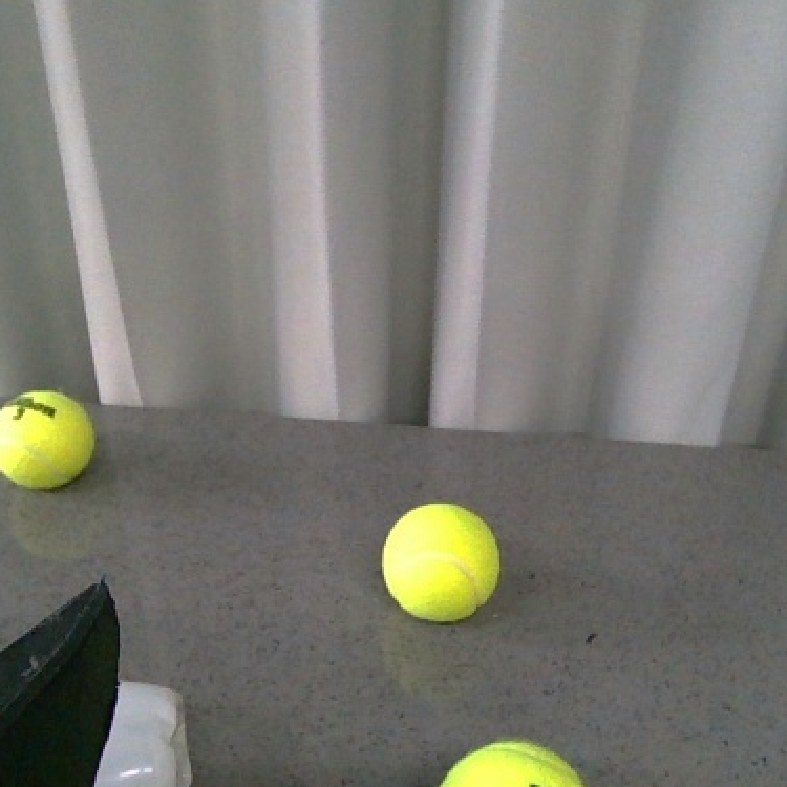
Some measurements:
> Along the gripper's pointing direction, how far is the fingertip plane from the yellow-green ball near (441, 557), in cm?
28.1 cm
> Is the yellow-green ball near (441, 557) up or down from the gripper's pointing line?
down
